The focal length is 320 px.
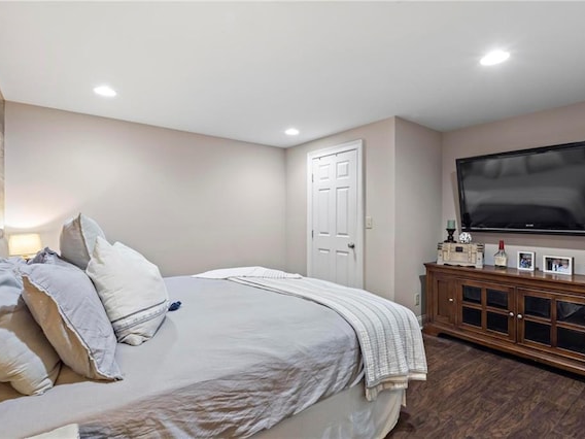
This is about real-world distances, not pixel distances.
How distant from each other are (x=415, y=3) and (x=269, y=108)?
1724mm

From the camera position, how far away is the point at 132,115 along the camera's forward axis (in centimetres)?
333

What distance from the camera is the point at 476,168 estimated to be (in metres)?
3.51

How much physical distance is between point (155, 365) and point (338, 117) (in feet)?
9.62

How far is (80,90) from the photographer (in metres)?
2.65

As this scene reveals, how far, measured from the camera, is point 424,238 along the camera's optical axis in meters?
3.79

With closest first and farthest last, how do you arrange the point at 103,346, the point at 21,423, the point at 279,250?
the point at 21,423
the point at 103,346
the point at 279,250

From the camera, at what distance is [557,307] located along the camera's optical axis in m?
2.71

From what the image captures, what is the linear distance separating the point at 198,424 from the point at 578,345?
299cm

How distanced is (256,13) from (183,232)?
2799mm

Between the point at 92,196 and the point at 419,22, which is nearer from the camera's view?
the point at 419,22

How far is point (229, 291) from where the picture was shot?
91.8 inches

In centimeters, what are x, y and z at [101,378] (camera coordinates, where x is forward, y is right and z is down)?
(111, -66, 55)

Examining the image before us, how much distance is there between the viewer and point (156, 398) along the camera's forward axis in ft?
3.53

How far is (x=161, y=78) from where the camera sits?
2.47 metres

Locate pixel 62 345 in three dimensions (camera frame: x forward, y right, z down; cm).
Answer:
(110, -79, 43)

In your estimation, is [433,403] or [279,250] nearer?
[433,403]

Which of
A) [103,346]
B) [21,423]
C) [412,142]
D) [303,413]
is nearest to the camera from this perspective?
[21,423]

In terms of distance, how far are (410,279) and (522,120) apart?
2012 millimetres

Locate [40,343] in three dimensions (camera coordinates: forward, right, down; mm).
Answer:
(1101, -866, 427)

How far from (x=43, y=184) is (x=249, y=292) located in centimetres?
237

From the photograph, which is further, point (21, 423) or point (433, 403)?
point (433, 403)

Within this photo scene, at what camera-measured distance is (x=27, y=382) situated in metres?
1.01
